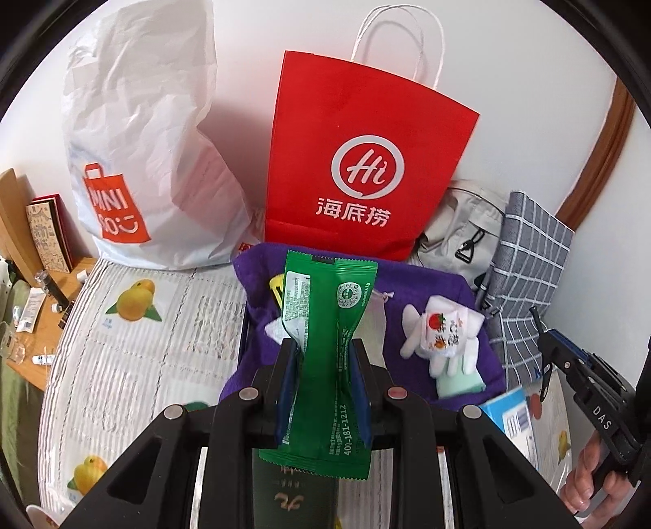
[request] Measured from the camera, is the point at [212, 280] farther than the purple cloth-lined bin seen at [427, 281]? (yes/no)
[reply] No
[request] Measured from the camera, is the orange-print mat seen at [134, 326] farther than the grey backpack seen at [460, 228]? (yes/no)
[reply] No
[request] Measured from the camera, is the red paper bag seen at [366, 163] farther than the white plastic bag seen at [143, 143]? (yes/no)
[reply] Yes
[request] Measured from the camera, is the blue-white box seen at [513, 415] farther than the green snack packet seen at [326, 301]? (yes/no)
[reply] Yes
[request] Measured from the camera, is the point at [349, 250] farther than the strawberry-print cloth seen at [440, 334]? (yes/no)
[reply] Yes
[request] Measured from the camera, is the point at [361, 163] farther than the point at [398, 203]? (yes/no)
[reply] No
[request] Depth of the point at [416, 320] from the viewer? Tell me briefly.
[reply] Roughly 31.1 cm.
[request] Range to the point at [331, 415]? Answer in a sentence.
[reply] It's about 10.2 cm away.
